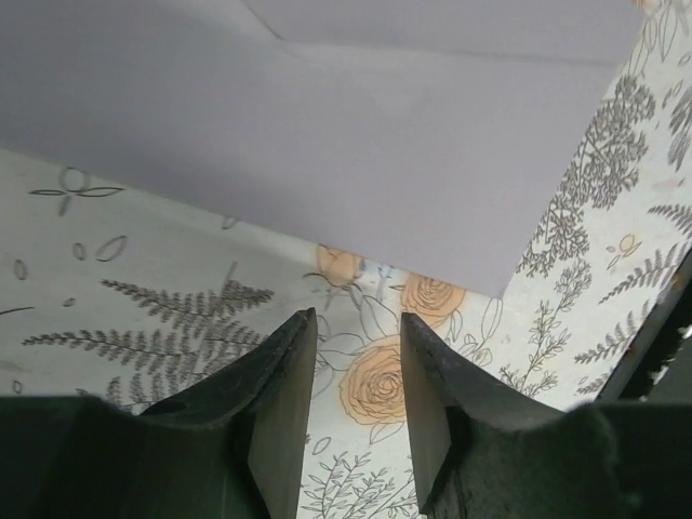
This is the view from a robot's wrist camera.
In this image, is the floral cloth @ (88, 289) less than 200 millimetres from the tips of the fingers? yes
